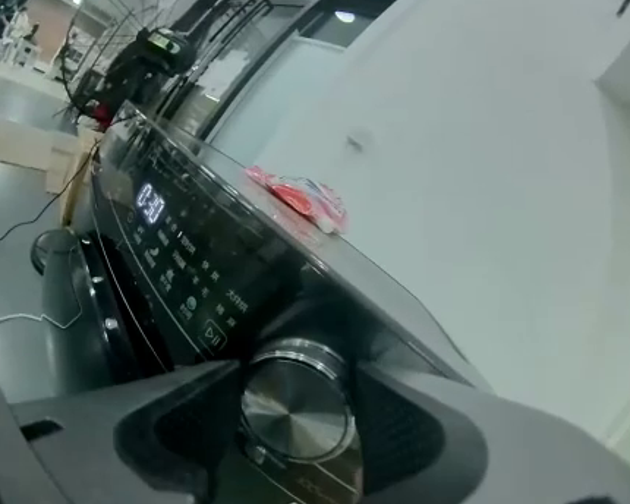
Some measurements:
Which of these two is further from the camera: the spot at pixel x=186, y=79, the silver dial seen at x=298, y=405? The spot at pixel x=186, y=79.
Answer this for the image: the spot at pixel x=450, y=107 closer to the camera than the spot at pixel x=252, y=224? No.
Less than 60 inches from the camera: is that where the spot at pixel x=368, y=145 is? Yes.
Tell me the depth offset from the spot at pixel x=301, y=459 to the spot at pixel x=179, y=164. Around 1.7 inches.
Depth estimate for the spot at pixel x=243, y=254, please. Around 4.3 inches.
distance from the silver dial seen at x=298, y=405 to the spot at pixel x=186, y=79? Around 106.2 inches.
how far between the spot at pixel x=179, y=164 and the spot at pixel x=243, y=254 Around 3.2 inches.
